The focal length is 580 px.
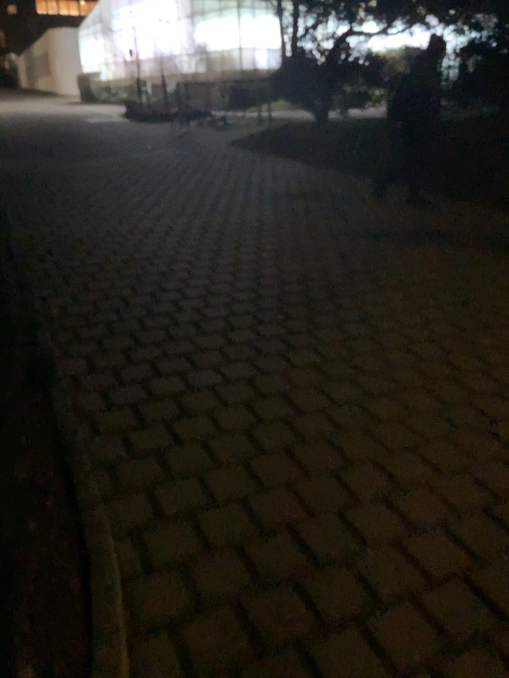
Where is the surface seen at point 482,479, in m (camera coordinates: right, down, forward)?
(0.90, 0.58, 2.26)

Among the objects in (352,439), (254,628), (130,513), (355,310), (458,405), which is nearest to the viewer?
(254,628)

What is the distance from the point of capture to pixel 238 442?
2.46 meters

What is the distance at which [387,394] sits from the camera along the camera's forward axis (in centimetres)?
284

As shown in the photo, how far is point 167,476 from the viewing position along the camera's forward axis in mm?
2230

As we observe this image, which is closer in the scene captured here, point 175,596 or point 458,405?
point 175,596

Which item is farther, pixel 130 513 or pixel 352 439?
pixel 352 439

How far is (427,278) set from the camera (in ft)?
14.6

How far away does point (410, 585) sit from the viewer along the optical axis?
5.87 ft

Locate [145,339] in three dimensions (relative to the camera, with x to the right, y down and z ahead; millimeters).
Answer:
(-628, 43, 3359)

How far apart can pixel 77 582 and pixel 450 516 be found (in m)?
1.29

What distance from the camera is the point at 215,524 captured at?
2.00 metres

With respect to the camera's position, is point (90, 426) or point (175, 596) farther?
point (90, 426)

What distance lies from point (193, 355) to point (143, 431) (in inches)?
29.9

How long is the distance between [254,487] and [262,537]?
0.26 m

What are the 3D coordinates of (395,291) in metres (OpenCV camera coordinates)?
(1.02, -0.29, 4.16)

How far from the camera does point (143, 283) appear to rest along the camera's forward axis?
13.9 feet

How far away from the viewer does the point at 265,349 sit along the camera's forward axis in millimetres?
3262

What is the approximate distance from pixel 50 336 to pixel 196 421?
48.7 inches

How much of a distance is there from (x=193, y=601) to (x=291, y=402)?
1.20 metres

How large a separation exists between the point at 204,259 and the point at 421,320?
191 centimetres

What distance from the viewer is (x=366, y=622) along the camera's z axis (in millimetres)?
1671

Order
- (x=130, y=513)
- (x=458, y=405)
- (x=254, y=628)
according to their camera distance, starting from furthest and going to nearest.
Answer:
1. (x=458, y=405)
2. (x=130, y=513)
3. (x=254, y=628)
